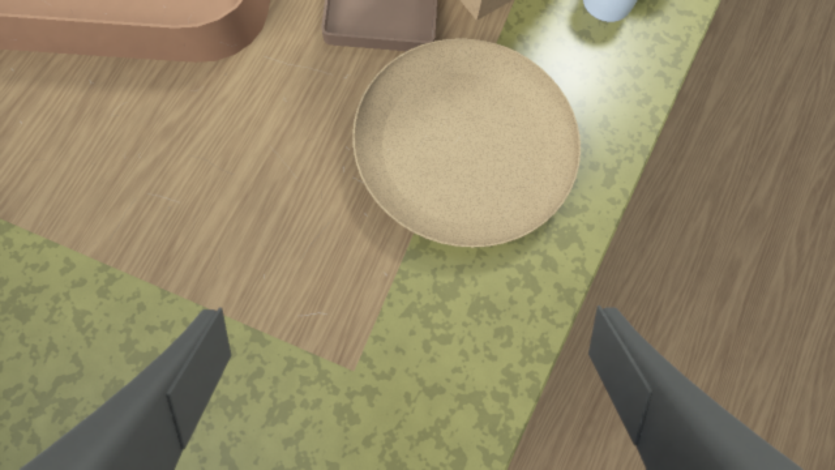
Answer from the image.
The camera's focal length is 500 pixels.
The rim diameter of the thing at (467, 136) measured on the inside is 147 mm.
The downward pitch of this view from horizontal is 74 deg.
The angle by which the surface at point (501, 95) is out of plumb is 90 deg.
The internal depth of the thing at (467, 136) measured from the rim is 13 mm.
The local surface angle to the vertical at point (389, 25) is 90 deg.
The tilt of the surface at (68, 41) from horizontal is 90 deg.
